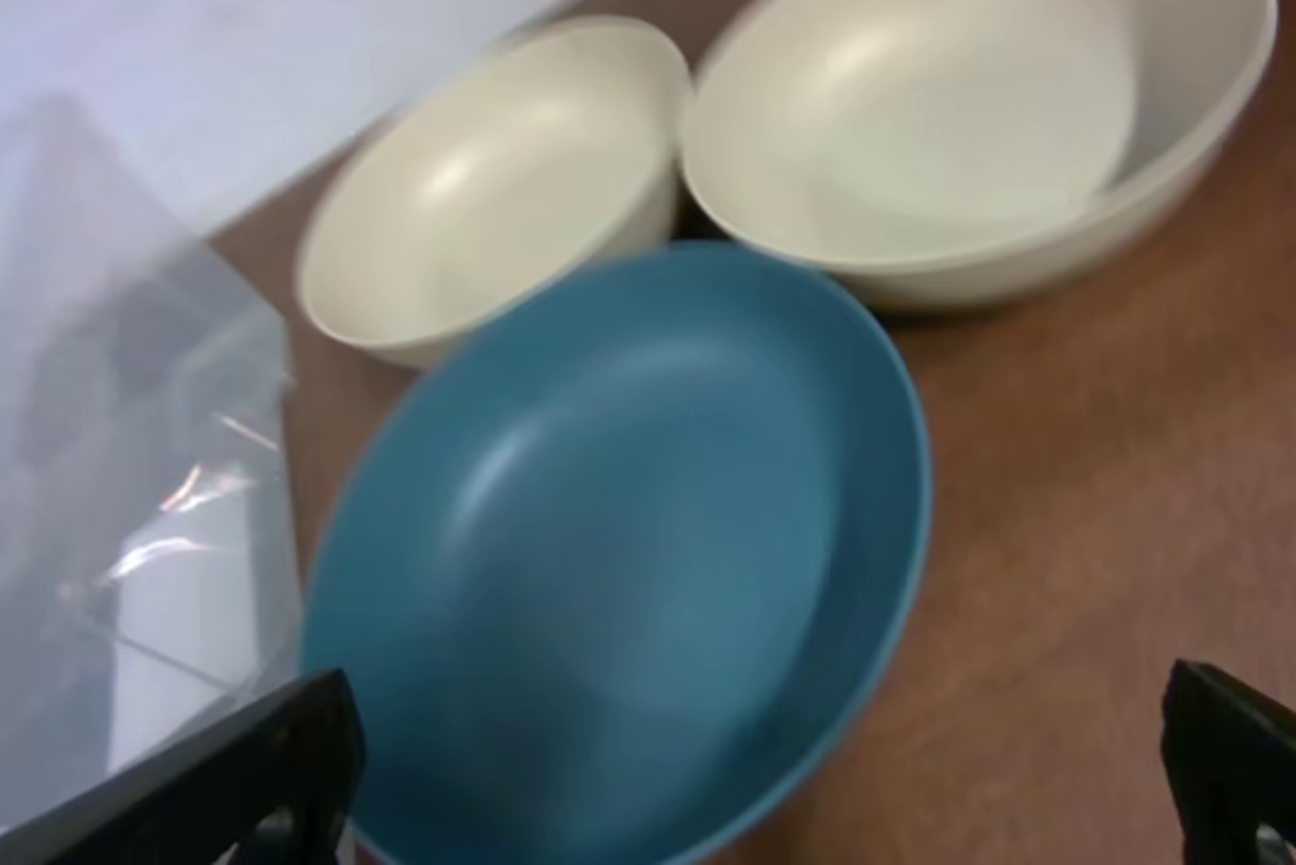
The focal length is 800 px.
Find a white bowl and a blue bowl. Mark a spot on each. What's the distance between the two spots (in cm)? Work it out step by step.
White bowl: pixel (954, 126), depth ≈ 33.0 cm
Blue bowl: pixel (619, 560), depth ≈ 27.0 cm
Gap across the image ≈ 21.3 cm
Depth gap = 33.0 - 27.0 = 6.0 cm
Straight-line distance = √(gap across the image² + depth gap²) = √(21.3² + 6.0²) = 22.1 cm
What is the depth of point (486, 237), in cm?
41.3
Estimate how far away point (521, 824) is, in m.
0.230
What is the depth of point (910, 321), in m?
0.284
